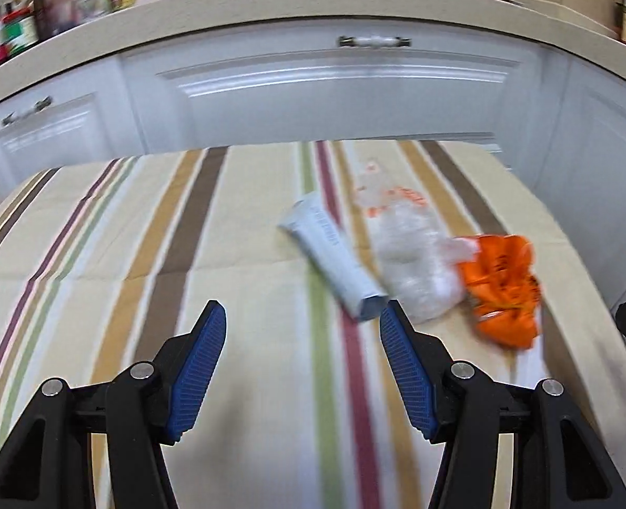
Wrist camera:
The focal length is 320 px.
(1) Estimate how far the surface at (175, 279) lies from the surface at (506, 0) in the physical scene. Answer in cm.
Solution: 69.6
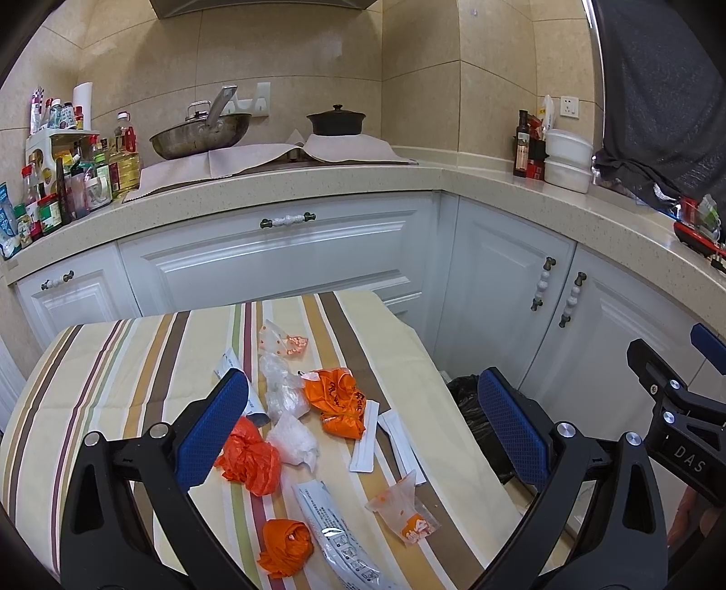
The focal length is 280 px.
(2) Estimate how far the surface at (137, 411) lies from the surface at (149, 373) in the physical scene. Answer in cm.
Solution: 7.5
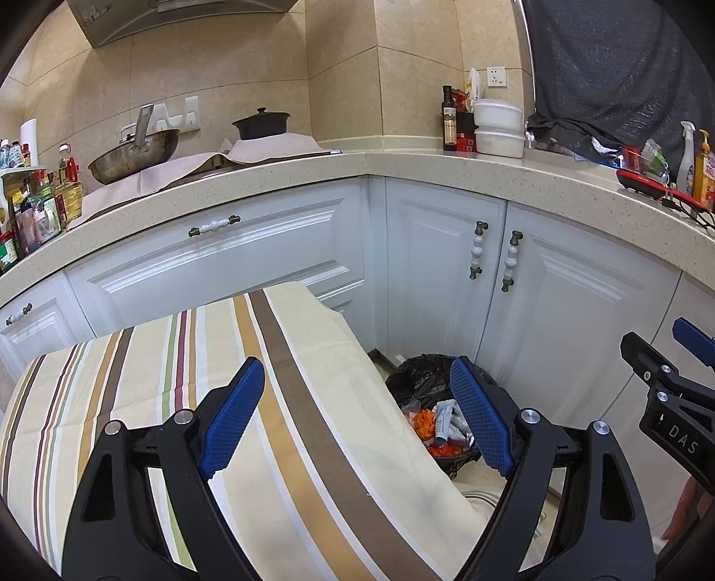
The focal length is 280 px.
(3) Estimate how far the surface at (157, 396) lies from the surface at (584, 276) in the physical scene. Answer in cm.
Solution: 64.9
